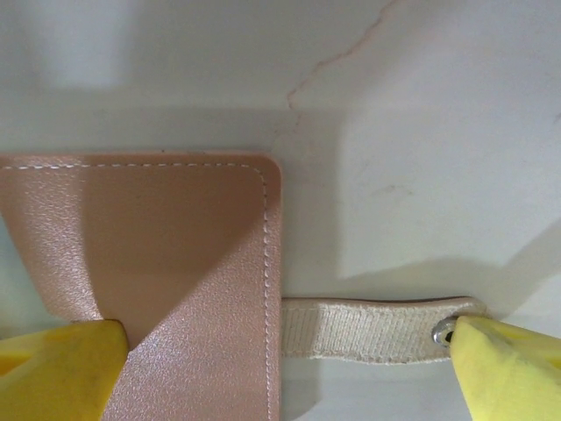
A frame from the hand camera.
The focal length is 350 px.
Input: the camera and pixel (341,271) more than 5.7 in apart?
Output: No.
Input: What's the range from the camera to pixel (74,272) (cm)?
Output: Approximately 8.1 cm.
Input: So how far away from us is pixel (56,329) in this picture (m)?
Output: Approximately 0.081 m.
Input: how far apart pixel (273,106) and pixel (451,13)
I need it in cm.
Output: Approximately 3.6 cm.
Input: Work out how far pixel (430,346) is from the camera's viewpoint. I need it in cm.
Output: Approximately 9.7 cm.
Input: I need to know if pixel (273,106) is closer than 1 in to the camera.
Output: No.
